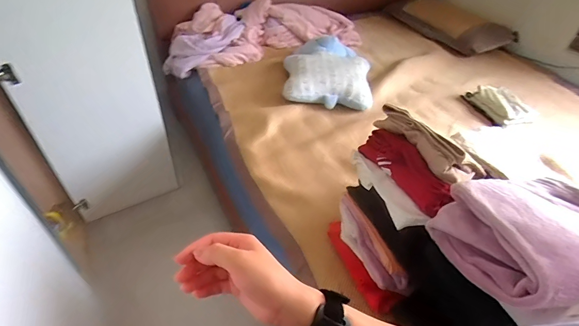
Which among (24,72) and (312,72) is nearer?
(24,72)

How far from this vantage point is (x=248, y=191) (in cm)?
111.9

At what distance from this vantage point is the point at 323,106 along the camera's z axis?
1376 mm

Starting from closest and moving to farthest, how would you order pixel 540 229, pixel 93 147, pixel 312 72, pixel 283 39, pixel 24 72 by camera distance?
pixel 540 229, pixel 24 72, pixel 93 147, pixel 312 72, pixel 283 39

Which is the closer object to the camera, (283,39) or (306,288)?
(306,288)

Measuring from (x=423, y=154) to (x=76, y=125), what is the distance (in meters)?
1.153

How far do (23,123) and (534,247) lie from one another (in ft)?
4.494

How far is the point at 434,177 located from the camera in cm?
67.0

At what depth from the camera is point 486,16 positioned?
1680mm

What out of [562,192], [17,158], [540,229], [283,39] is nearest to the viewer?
[540,229]

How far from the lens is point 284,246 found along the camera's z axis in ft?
3.151

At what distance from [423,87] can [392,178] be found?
95.9cm

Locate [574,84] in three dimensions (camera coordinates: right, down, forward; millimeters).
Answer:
(1284, -355, 1533)

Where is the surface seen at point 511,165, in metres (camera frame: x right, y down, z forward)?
(0.948, 0.012, 1.454)

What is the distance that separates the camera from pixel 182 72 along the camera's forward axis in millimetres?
1489

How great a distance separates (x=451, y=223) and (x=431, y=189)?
108 mm

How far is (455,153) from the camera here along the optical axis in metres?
0.650

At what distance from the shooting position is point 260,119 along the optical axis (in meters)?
1.298

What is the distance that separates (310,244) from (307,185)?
216 mm

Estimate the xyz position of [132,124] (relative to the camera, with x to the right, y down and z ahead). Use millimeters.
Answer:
(-597, -149, 1296)

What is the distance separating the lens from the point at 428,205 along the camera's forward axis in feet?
2.188

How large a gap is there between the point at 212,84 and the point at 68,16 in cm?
57.0

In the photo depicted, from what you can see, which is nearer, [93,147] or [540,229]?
[540,229]
